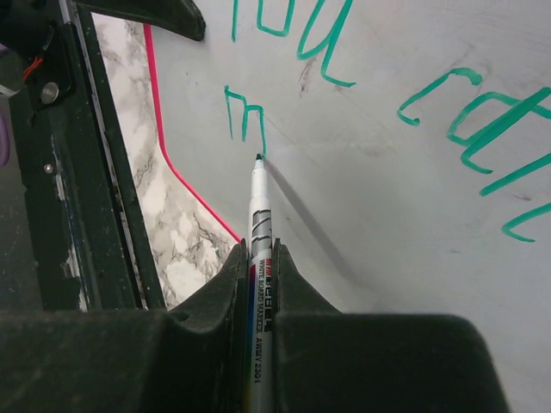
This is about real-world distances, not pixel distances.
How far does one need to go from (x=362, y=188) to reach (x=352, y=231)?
0.099 feet

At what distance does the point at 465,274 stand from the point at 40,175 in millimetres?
481

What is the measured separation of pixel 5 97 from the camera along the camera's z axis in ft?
1.539

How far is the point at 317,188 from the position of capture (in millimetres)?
167

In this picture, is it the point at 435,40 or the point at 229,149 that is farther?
the point at 229,149

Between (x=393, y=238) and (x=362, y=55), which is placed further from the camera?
(x=393, y=238)

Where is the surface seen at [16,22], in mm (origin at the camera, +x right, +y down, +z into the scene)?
(-319, -227, 409)

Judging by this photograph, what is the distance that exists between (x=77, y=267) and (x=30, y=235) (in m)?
0.090

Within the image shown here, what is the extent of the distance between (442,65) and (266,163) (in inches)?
4.25

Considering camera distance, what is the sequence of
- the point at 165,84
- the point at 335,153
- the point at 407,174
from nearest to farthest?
the point at 407,174
the point at 335,153
the point at 165,84

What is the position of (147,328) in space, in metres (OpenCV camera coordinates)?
(-0.013, 0.012, 0.033)

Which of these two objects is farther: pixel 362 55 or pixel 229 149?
pixel 229 149

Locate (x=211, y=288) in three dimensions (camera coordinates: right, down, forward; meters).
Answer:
(-0.019, 0.023, 0.095)

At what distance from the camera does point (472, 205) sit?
0.113m

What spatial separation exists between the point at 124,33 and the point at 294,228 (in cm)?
37.7

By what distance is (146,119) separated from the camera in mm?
391

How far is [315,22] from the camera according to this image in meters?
0.115

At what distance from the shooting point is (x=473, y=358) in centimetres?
3.3

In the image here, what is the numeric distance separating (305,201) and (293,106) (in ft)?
0.178

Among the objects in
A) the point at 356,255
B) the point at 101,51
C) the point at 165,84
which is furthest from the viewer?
the point at 101,51

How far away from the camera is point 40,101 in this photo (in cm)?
44.1

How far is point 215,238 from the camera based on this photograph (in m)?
0.340

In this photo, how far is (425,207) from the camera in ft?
0.418
